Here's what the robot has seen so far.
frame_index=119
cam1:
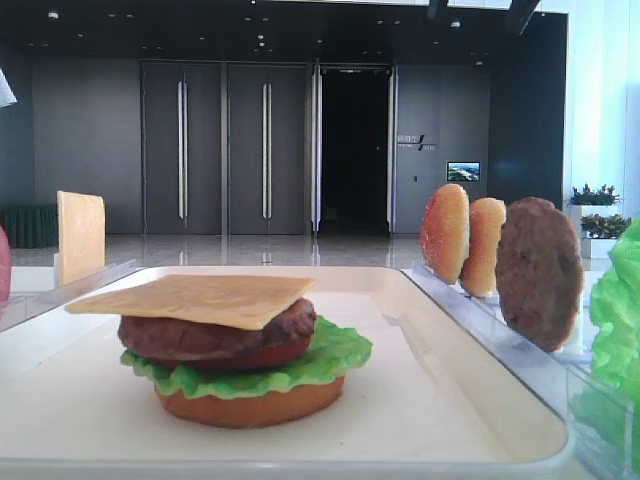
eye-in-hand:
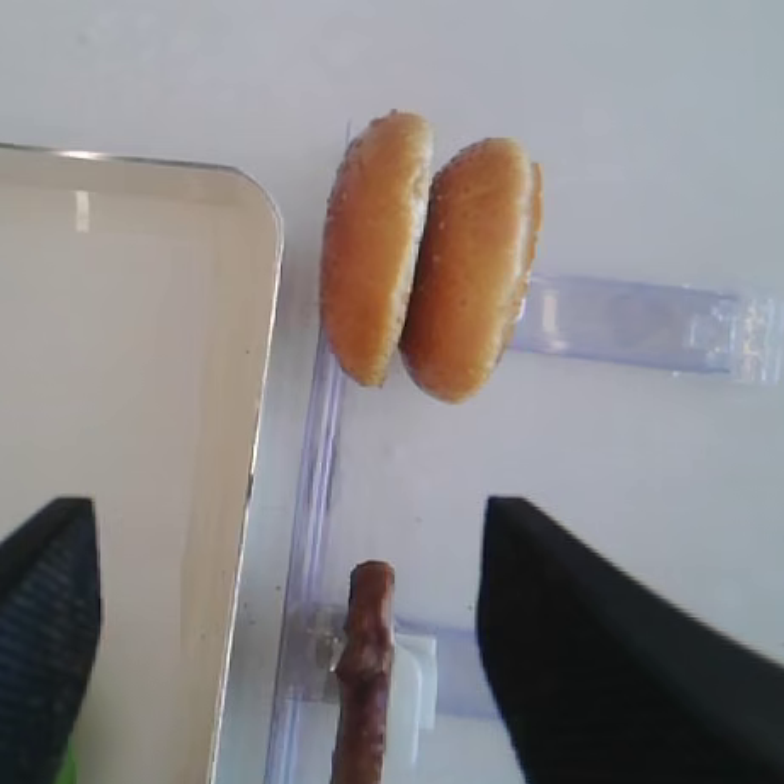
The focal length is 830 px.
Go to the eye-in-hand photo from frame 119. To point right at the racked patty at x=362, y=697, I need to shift 2.3 centimetres to the right and 11.2 centimetres down.
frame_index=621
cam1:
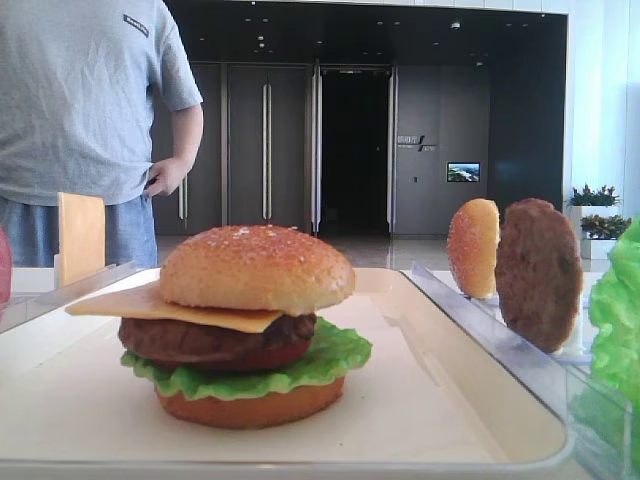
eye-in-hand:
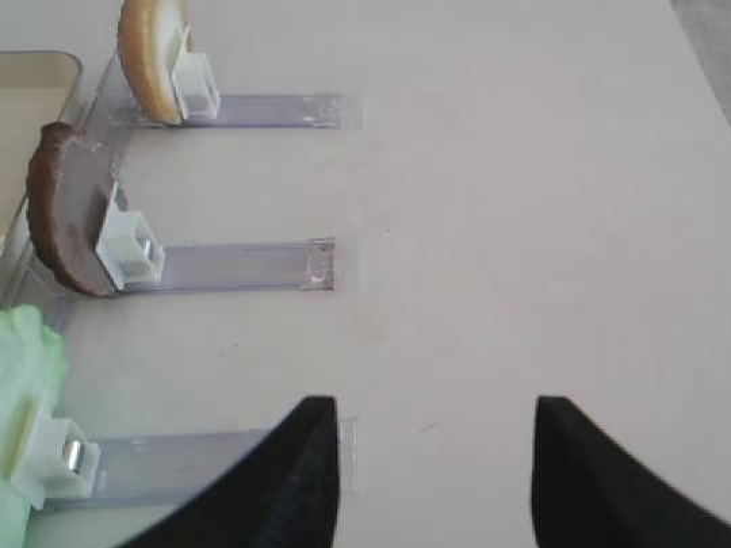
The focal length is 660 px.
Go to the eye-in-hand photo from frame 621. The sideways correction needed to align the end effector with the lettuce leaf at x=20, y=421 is 17.6 centimetres to the left.
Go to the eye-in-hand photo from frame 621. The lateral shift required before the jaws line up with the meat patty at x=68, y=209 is 17.9 centimetres to the left.
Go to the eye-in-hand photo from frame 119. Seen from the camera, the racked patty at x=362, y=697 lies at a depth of 25.1 centimetres.
